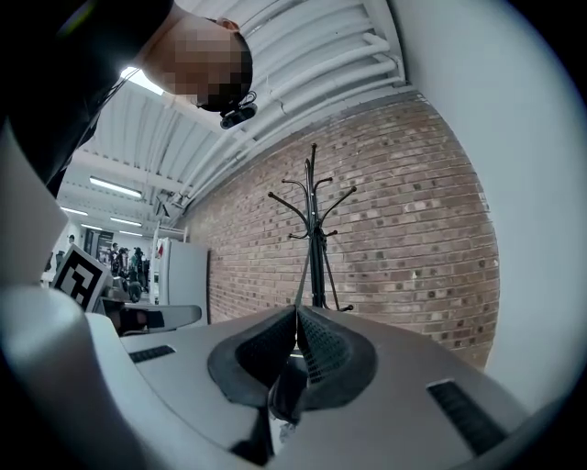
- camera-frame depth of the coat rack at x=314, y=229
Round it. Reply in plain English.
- Seen from the camera, the coat rack at x=314, y=229 lies at a depth of 22 inches.
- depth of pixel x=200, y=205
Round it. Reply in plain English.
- Seen from the camera, pixel x=200, y=205 lies at a depth of 93 inches.
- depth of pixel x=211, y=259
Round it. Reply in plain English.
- Seen from the camera, pixel x=211, y=259 lies at a depth of 67 inches.
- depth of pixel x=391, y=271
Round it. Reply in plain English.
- Seen from the camera, pixel x=391, y=271 lies at a depth of 25 inches.
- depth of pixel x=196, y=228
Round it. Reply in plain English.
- Seen from the camera, pixel x=196, y=228 lies at a depth of 88 inches.
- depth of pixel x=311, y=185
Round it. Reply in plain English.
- Seen from the camera, pixel x=311, y=185 lies at a depth of 24 inches.
